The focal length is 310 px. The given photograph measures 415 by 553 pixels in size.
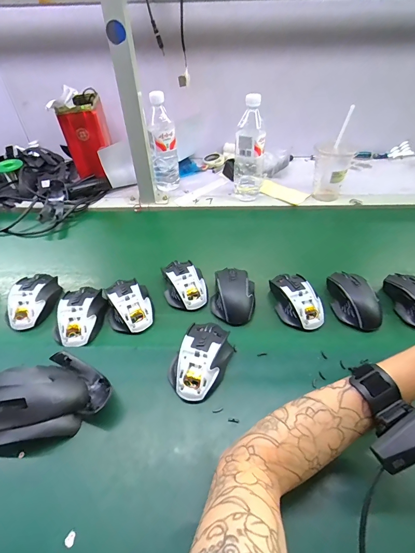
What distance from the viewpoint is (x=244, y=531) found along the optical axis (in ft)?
0.692

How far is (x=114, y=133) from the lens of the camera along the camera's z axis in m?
0.969

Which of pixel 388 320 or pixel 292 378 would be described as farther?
pixel 388 320

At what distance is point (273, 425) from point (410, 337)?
31.5 centimetres

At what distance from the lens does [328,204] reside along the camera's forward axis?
2.570 ft

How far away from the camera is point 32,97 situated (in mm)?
887

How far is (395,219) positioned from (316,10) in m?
0.541

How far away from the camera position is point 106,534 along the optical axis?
0.313m

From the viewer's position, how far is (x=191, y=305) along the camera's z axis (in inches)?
20.70

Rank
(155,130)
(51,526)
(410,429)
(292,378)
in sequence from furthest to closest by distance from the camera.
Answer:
(155,130) → (292,378) → (51,526) → (410,429)

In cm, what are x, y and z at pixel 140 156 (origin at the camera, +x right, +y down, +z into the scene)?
(-14.8, -26.4, 67.9)

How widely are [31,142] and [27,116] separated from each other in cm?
7.1

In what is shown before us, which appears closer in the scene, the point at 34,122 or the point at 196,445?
the point at 196,445

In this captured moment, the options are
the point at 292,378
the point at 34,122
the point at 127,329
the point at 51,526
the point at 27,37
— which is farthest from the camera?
the point at 34,122

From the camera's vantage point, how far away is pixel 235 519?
0.222 meters

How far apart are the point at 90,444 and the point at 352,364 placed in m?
0.367

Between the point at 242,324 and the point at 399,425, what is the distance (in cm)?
25.3

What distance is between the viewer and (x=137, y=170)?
70.4cm

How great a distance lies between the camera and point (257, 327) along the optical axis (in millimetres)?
502

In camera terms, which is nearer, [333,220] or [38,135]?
[333,220]

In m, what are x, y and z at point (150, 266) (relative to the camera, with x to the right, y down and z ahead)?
(-0.122, -0.022, 0.663)

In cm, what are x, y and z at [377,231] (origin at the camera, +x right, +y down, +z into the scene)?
(41.1, -11.0, 74.4)

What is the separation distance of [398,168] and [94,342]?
1008mm
